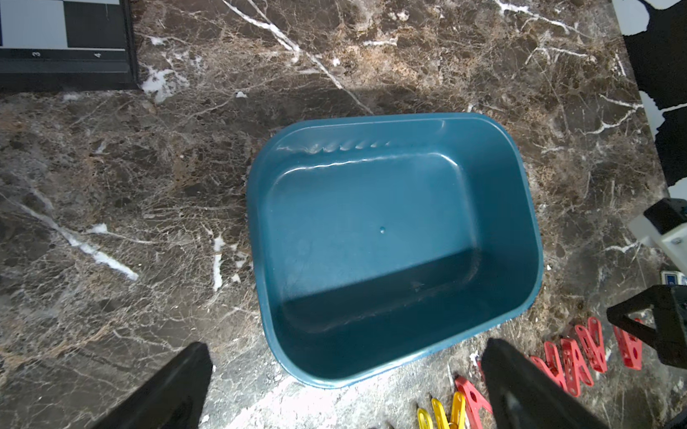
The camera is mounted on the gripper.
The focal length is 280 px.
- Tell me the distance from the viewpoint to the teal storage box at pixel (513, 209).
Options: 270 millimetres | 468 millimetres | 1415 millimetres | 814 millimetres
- 270 millimetres
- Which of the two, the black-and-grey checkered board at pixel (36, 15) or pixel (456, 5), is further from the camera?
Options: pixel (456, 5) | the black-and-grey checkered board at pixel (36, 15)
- pixel (456, 5)
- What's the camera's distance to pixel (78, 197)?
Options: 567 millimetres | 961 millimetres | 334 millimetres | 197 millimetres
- 197 millimetres
